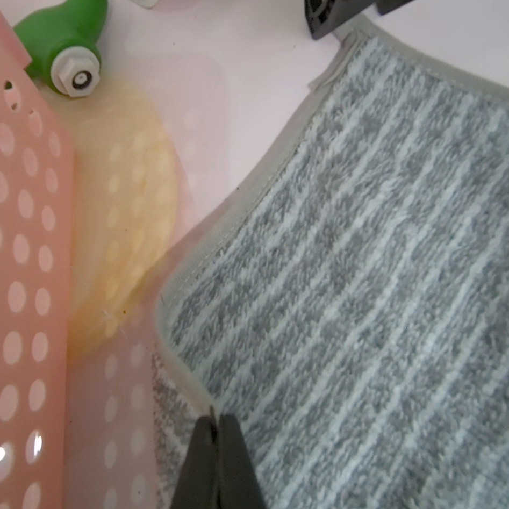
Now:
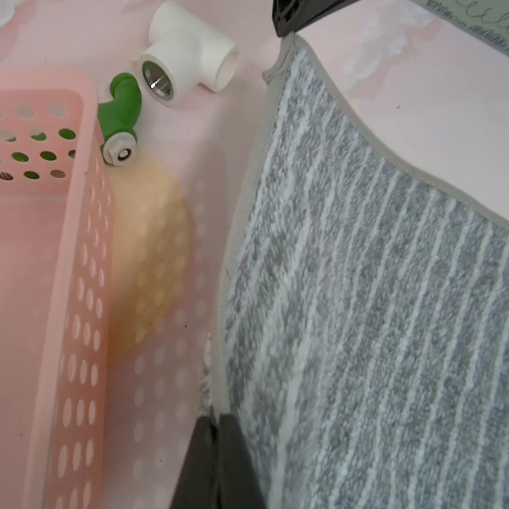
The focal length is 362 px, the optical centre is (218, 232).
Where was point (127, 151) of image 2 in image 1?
[86, 75]
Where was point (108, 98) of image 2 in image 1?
out of view
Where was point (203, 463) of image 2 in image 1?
on the gripper
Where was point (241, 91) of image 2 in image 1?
out of view
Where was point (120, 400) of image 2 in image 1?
[87, 414]
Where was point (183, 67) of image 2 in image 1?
out of view
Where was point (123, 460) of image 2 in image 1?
[91, 492]
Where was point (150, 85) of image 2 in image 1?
out of view
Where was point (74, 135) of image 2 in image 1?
out of view
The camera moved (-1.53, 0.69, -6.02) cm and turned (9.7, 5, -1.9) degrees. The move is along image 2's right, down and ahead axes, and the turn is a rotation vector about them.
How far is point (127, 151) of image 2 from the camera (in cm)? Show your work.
Match in image 1: (86, 75)
Lens distortion: small, but non-square pixels can throw off triangulation
Depth by eye ≈ 22.8 cm
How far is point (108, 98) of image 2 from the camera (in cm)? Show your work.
Match in image 1: out of view, so can't triangulate
Depth by eye ≈ 26.1 cm
